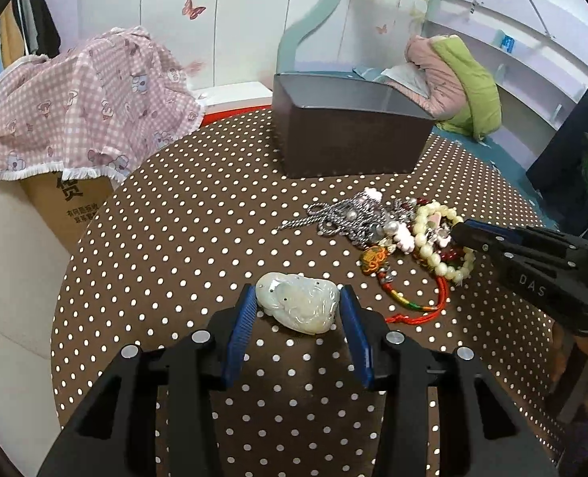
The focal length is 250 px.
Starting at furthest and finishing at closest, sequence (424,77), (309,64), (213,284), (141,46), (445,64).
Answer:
(309,64), (424,77), (445,64), (141,46), (213,284)

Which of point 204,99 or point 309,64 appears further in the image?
point 309,64

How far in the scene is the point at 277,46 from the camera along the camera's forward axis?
109.4 centimetres

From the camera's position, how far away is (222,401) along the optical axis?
0.337ft

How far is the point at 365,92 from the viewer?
24.0 centimetres

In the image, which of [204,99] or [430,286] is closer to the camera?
[430,286]

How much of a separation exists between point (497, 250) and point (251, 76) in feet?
4.895

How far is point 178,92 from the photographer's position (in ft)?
2.870

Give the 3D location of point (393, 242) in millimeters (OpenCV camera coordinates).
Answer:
(71, 3, 166)

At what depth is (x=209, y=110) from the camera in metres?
0.991

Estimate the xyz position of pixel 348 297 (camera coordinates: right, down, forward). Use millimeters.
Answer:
(25, 27, 108)

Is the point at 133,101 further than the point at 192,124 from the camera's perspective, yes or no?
No

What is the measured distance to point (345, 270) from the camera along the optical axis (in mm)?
160

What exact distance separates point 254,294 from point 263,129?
20.6 centimetres

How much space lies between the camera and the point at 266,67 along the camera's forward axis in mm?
1184

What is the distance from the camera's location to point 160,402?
0.094 meters

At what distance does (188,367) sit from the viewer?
0.062 metres

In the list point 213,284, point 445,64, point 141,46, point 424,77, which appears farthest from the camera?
point 424,77

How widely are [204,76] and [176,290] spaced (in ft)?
4.563

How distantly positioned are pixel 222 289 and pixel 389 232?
4.64 inches

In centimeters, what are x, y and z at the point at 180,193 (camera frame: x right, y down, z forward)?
(-9.5, -3.7, 18.7)

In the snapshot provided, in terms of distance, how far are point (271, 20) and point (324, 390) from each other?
5.012 ft

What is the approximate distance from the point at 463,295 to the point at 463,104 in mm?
1268
